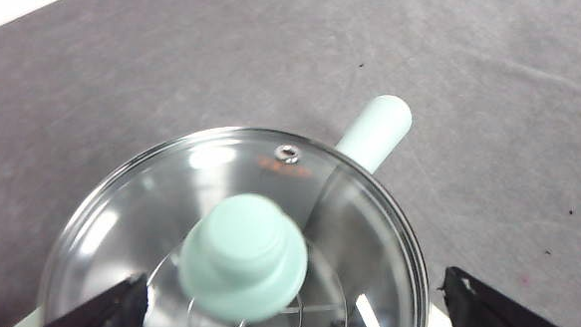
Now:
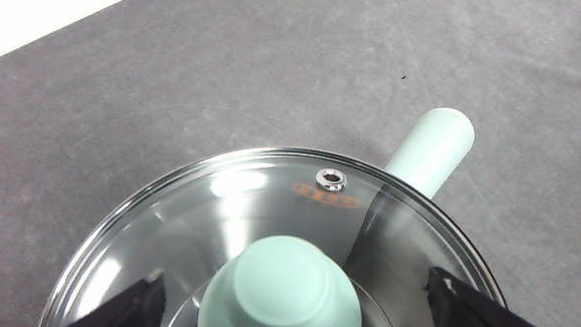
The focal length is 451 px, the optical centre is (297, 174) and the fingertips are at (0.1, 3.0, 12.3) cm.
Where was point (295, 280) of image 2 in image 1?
[256, 226]
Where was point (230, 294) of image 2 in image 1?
[206, 236]
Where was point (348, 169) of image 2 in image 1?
[302, 146]
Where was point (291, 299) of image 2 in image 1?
[253, 240]
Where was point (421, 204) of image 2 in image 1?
[360, 176]
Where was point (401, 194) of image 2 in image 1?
[346, 168]
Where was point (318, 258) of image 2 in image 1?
[274, 211]
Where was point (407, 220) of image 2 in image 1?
[351, 190]
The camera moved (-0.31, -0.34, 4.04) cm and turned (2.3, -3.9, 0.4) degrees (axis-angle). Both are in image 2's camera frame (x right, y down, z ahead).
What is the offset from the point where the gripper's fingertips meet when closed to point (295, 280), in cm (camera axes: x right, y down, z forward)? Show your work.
Same point in image 1: (256, 226)
Lens distortion: small
Without the rotation = (256, 226) rotated by (-2.3, 3.9, -0.4) degrees = (287, 244)
Parallax in y = 244 − 280 = -36 px
Pixels from centre = 244 − 174 = 70 px
Depth = (focal length × move down − pixels from centre × move ahead) ÷ parallax = (451 × (-0.34) − 70 × 4.04) ÷ (-36) = (-153.34 − 282.8) ÷ (-36) = -436.14 ÷ (-36) = 12.1 cm
Right of the camera = (x − centre x) × depth ÷ focal length = (295 − 297) × 12.1 ÷ 451 = -0.1 cm
Down from the camera = (y − centre y) × depth ÷ focal length = (280 − 174) × 12.1 ÷ 451 = 2.8 cm
From the fingertips = (right, down, depth) − fingertips = (-0.1, 2.8, 12.1) − (0.1, 3.0, 12.3) = (-0.2, -0.2, -0.2) cm
Would the fingertips close on that exact spot? yes
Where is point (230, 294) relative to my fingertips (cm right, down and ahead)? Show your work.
Same point in image 1: (206, 236)
Lens distortion: small
Without the rotation = (206, 236) rotated by (-2.3, 3.9, -0.4) degrees = (238, 254)
Parallax in y = 254 − 294 = -40 px
Pixels from centre = 254 − 174 = 80 px
Depth = (focal length × move down − pixels from centre × move ahead) ÷ parallax = (451 × (-0.34) − 80 × 4.04) ÷ (-40) = (-153.34 − 323.2) ÷ (-40) = -476.54 ÷ (-40) = 11.9 cm
Right of the camera = (x − centre x) × depth ÷ focal length = (230 − 297) × 11.9 ÷ 451 = -1.8 cm
Down from the camera = (y − centre y) × depth ÷ focal length = (294 − 174) × 11.9 ÷ 451 = 3.2 cm
From the fingertips = (right, down, depth) − fingertips = (-1.8, 3.2, 11.9) − (0.1, 3.0, 12.3) = (-1.9, 0.2, -0.4) cm
Would the fingertips close on that exact spot? yes
